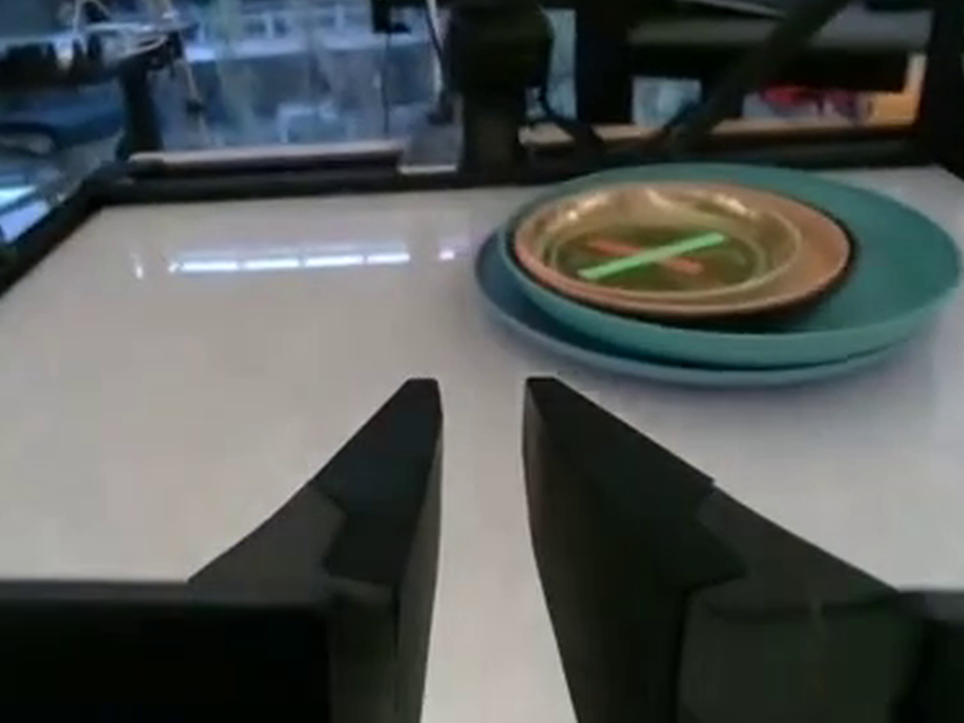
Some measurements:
1. how far to the teal plate seen at (514,309) from the fingertips
Answer in cm. Use a full sentence.
From the end effector fingertips to the teal plate seen at (514,309) it is 35.9cm.
2. is the large teal-green plate seen at (900,283) left of the jaws
no
3. please estimate depth for the large teal-green plate seen at (900,283)
Answer in cm. Use a full sentence.
As far as I can tell, the large teal-green plate seen at (900,283) is 43.6cm from the camera.
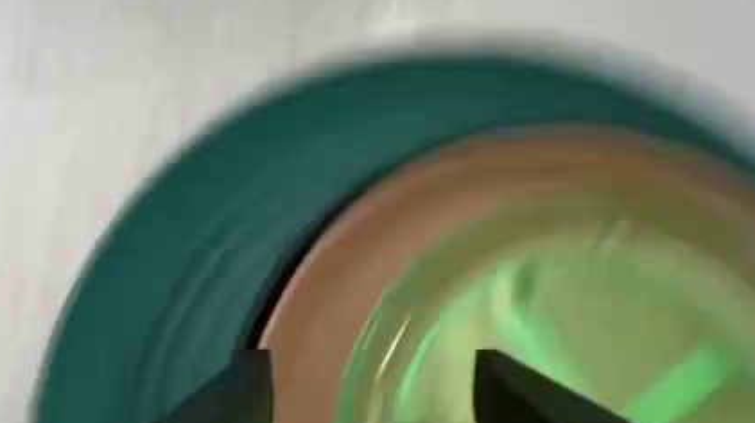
4. how far to the large teal plate seen at (203,242) from the fingertips
Answer in cm. Use a full sentence.
From the end effector fingertips to the large teal plate seen at (203,242) it is 9.3cm.
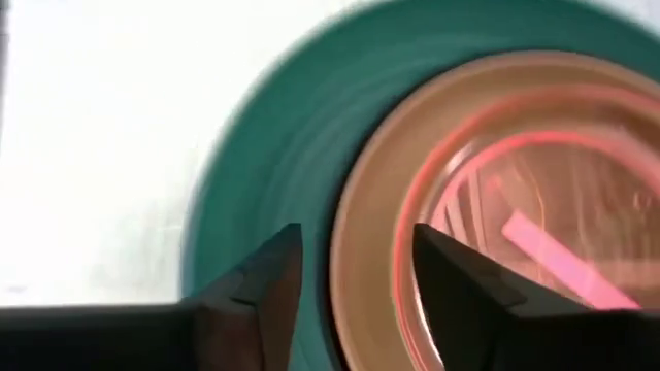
5. how far to the teal plate seen at (305,123) from the fingertips
Answer in cm. Use a full sentence.
From the end effector fingertips to the teal plate seen at (305,123) it is 7.0cm.
